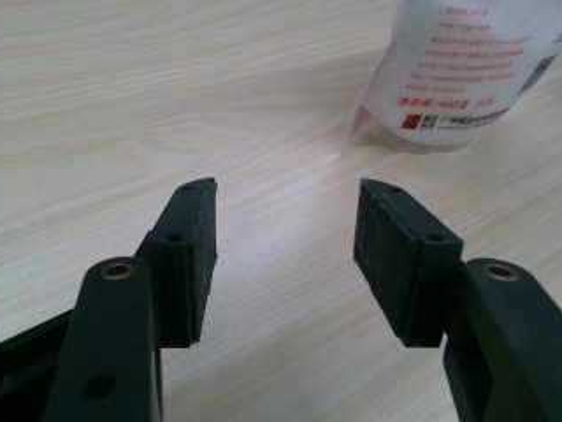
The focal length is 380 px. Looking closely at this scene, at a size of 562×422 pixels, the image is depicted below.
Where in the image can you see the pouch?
[480, 71]

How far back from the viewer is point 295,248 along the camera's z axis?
0.169m

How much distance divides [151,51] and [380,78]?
145 millimetres

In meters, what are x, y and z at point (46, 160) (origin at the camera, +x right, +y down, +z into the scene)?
(-0.110, -0.023, 0.173)

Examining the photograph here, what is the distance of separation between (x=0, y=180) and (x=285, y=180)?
13.0 centimetres

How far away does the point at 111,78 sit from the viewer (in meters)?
0.214

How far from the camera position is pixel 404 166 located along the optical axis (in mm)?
214

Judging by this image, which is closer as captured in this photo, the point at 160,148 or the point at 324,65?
the point at 160,148

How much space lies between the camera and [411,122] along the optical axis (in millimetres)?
196

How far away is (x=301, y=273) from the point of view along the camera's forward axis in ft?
0.533

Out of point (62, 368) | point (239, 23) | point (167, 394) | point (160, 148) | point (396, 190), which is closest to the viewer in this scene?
point (62, 368)

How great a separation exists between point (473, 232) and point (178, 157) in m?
0.151

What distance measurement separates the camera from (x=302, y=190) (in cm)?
19.0

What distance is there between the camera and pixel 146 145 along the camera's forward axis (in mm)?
189

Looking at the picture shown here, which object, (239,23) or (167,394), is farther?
(239,23)

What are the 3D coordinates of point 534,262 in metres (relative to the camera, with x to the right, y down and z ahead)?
(0.123, 0.025, 0.189)

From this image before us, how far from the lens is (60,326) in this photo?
0.068 meters
